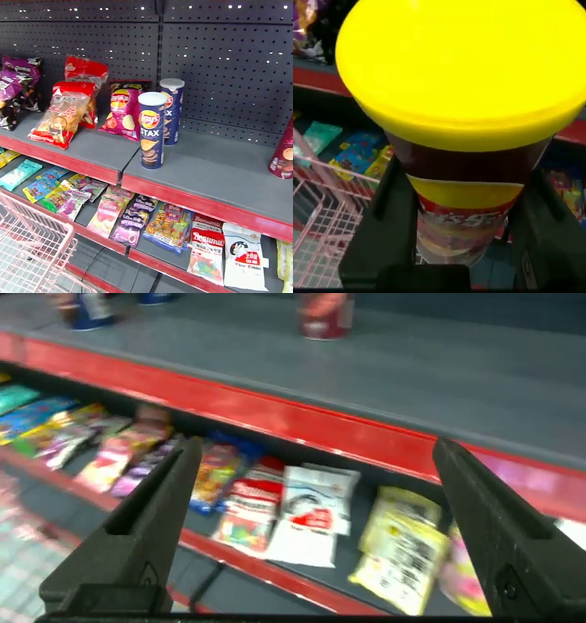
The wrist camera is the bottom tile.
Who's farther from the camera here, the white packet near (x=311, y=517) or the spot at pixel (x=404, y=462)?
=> The white packet near (x=311, y=517).
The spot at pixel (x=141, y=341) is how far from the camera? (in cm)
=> 41.1 cm.
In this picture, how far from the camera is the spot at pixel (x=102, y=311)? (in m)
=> 0.437 m.
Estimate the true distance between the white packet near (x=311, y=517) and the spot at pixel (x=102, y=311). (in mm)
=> 513 mm.
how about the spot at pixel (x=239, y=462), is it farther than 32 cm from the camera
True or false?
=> True.
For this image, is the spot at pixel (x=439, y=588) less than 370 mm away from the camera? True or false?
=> False.
